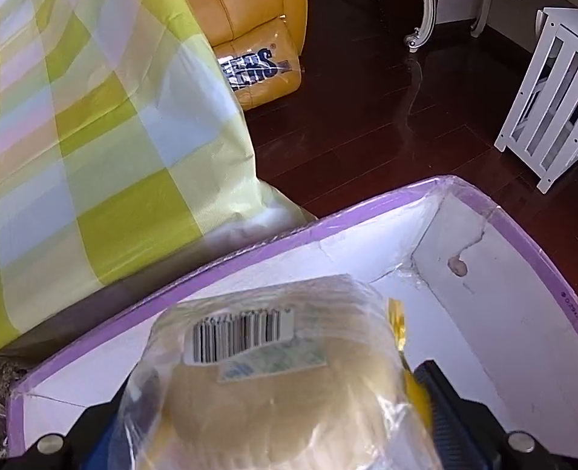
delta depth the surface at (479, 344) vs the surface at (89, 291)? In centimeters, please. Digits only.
9.1
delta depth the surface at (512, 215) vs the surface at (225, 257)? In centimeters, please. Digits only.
70.0
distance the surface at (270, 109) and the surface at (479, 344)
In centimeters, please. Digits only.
99.5
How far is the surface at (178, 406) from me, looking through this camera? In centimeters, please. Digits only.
7.5
